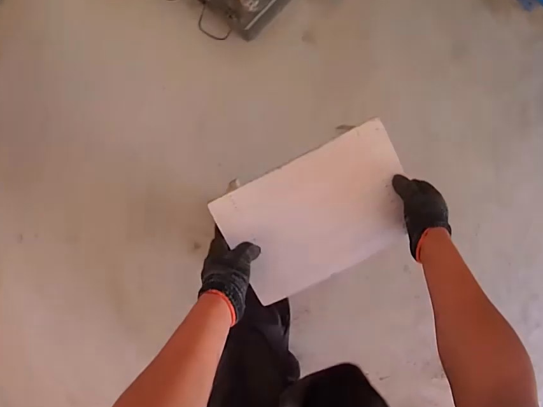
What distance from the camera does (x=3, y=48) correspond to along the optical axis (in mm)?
922

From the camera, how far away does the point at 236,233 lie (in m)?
0.59

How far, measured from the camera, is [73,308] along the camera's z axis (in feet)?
3.35

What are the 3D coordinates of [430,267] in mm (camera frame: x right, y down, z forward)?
(211, 91, 489)

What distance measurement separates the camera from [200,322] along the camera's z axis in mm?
467

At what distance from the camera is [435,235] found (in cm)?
50.6

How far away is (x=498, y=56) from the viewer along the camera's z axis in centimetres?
103.9

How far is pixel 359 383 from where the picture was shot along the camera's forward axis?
0.67m

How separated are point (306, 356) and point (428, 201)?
2.634ft

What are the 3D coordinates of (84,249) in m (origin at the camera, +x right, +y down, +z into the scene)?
(-0.532, 0.146, 1.028)

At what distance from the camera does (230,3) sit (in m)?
0.78

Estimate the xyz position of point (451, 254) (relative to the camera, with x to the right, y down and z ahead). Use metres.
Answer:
(0.234, 0.073, 0.471)

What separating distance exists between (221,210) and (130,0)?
71.9 centimetres

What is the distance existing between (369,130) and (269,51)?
52.7cm

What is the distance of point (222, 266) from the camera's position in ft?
1.72
